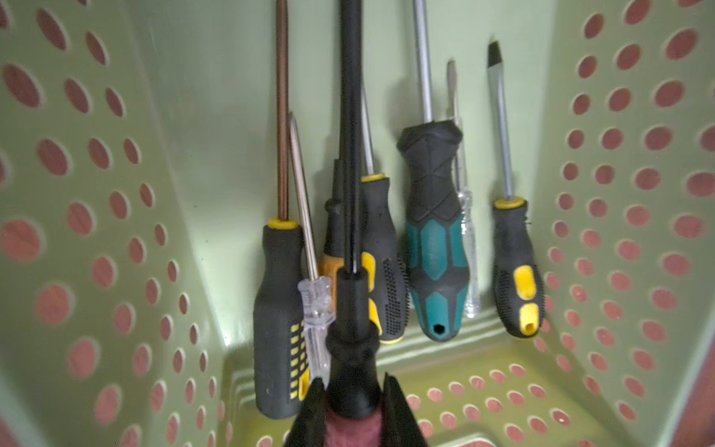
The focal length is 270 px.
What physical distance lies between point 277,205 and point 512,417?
170 millimetres

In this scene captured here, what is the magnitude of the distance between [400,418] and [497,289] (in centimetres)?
12.4

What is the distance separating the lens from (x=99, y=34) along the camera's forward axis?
0.092m

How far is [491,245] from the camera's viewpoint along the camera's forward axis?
0.563ft

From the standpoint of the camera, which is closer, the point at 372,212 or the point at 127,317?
the point at 127,317

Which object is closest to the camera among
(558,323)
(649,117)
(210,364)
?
(649,117)

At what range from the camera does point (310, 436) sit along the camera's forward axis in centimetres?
6.5

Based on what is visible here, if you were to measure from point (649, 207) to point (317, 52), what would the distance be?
0.509ft

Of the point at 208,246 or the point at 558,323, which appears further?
the point at 558,323

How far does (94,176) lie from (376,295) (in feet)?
0.380

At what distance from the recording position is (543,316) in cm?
16.2

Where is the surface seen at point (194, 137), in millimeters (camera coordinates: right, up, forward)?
(-74, 36, 122)

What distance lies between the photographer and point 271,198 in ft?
0.448

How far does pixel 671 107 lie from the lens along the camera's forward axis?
0.103 m

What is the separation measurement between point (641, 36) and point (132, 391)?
223mm

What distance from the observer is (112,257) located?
8.5 cm

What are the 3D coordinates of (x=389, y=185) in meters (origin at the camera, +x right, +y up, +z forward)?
(0.018, 0.019, 0.148)

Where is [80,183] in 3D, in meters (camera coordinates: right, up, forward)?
(-0.080, 0.011, 0.077)

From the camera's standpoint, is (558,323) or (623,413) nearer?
(623,413)

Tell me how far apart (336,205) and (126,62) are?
3.75 inches

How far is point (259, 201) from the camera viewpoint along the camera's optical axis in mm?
135

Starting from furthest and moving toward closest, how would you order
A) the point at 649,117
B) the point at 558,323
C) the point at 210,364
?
1. the point at 558,323
2. the point at 210,364
3. the point at 649,117

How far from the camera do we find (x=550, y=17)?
14.3cm
